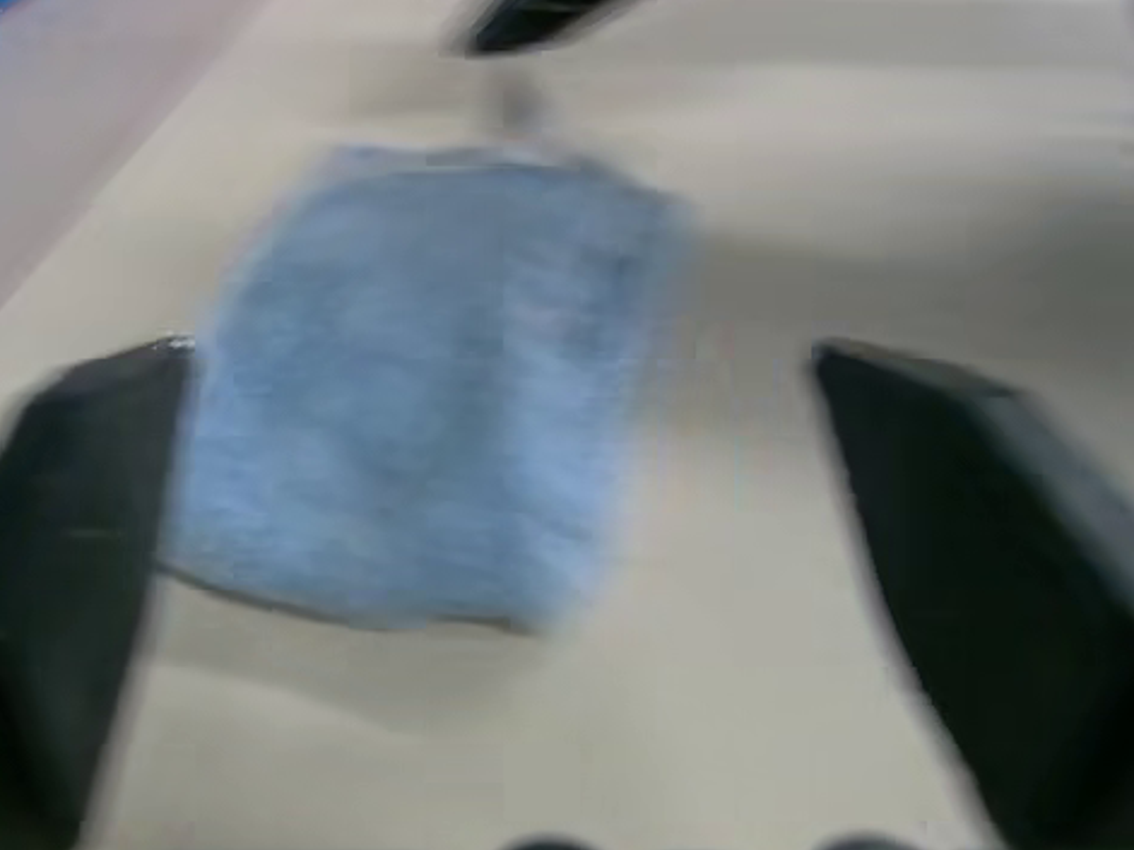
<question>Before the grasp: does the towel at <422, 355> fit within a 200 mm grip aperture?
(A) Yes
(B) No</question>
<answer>(A) Yes</answer>
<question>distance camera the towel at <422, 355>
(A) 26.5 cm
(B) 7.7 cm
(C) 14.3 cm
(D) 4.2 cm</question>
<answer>(A) 26.5 cm</answer>
